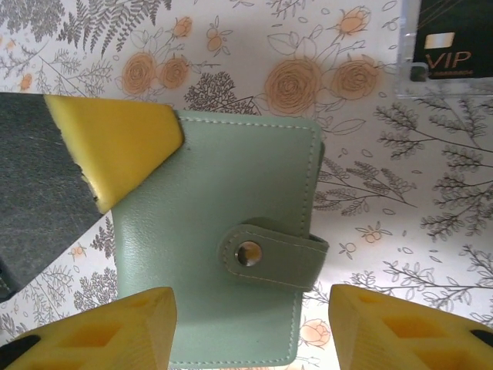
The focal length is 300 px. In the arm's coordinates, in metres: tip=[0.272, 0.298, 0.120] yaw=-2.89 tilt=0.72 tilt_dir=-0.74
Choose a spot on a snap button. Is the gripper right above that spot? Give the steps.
Snap button: at (249, 252)
Spot straight below the gripper: (275, 288)
Gap right in the picture ≈ -0.006 m
Gap up in the picture ≈ 0.014 m
Picture right, in the arm's axes = (cos(yaw), sin(yaw)) = (cos(-2.89), sin(-2.89)) = (-0.969, -0.249)
Picture up, in the arm's axes = (-sin(yaw), cos(yaw)) = (0.249, -0.969)
Move = gap right × picture right + gap up × picture up = -0.006 × (-0.969, -0.249) + 0.014 × (0.249, -0.969) = (0.009, -0.012) m
Goal = tip + move = (0.272, 0.298) + (0.009, -0.012) = (0.281, 0.286) m
Distance to move = √(0.009² + (-0.012)²) = 0.015 m
Lined up (within 0.02 m)? 0.015 < 0.02, so yes
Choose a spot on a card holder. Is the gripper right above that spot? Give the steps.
Card holder: at (214, 227)
Spot straight below the gripper: (275, 288)
Gap right in the picture ≈ -0.018 m
Gap up in the picture ≈ 0.023 m
Picture right, in the arm's axes = (cos(yaw), sin(yaw)) = (cos(-2.89), sin(-2.89)) = (-0.969, -0.249)
Picture up, in the arm's axes = (-sin(yaw), cos(yaw)) = (0.249, -0.969)
Move = gap right × picture right + gap up × picture up = -0.018 × (-0.969, -0.249) + 0.023 × (0.249, -0.969) = (0.023, -0.018) m
Goal = tip + move = (0.272, 0.298) + (0.023, -0.018) = (0.295, 0.280) m
Distance to move = √(0.023² + (-0.018)²) = 0.029 m
Lined up (within 0.02 m)? 0.029 ≥ 0.02, so no
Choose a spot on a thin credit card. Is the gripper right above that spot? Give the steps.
Thin credit card: at (454, 35)
Spot straight below the gripper: (275, 288)
Gap right in the picture ≈ 0.075 m
Gap up in the picture ≈ 0.113 m
Picture right, in the arm's axes = (cos(yaw), sin(yaw)) = (cos(-2.89), sin(-2.89)) = (-0.969, -0.249)
Picture up, in the arm's axes = (-sin(yaw), cos(yaw)) = (0.249, -0.969)
Move = gap right × picture right + gap up × picture up = 0.075 × (-0.969, -0.249) + 0.113 × (0.249, -0.969) = (-0.045, -0.128) m
Goal = tip + move = (0.272, 0.298) + (-0.045, -0.128) = (0.227, 0.170) m
Distance to move = √((-0.045)² + (-0.128)²) = 0.136 m
Lined up (within 0.02 m)? 0.136 ≥ 0.02, so no
